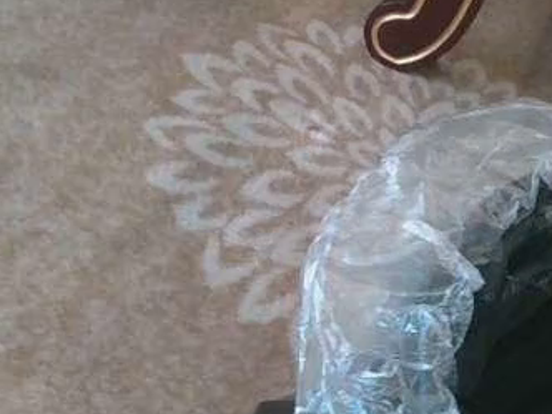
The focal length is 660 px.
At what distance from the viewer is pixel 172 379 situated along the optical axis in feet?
1.377

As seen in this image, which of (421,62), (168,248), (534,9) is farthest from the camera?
(534,9)

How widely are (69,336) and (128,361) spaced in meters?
0.041

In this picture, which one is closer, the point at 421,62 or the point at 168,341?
the point at 168,341

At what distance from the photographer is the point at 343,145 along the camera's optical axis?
59.9 cm

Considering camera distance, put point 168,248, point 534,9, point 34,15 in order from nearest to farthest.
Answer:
point 168,248 → point 34,15 → point 534,9

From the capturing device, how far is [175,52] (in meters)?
0.623

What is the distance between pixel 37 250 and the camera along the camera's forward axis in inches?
18.06

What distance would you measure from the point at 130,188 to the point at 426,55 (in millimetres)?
336

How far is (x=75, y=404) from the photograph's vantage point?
39.6cm

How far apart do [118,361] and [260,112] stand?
10.67 inches

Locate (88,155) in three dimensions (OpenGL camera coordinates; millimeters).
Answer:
(-142, 38, -523)

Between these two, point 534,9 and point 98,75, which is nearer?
point 98,75

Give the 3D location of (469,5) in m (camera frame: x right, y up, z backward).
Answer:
(0.184, 0.190, -0.623)

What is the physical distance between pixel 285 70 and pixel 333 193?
0.153m

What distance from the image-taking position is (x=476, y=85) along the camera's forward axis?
71.1 cm

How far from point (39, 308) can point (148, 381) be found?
0.282 ft

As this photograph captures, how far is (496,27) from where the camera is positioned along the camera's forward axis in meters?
0.801

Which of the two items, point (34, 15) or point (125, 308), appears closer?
point (125, 308)

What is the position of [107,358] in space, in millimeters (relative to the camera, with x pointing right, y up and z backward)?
(-107, -96, -420)

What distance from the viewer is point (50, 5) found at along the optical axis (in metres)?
0.623

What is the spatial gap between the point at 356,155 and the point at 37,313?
0.303 metres

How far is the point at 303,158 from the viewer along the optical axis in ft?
1.887
